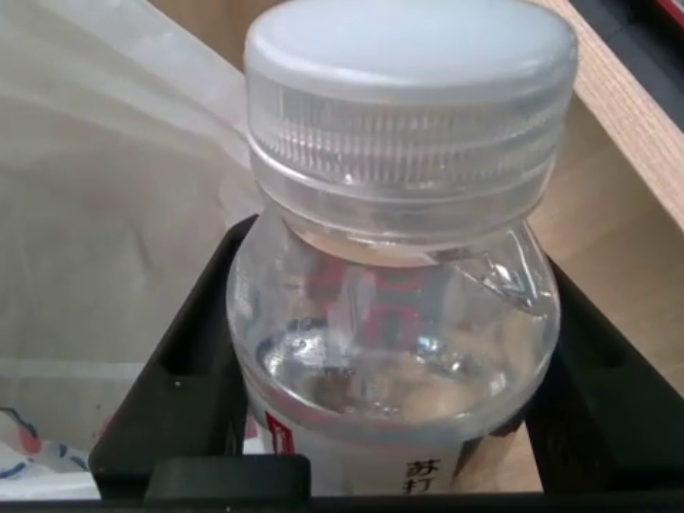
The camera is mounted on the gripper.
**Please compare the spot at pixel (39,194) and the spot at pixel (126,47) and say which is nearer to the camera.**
spot at pixel (126,47)

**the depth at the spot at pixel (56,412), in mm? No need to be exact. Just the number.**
188

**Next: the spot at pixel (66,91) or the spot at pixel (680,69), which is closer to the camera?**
spot at pixel (66,91)

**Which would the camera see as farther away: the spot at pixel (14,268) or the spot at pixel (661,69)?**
spot at pixel (661,69)

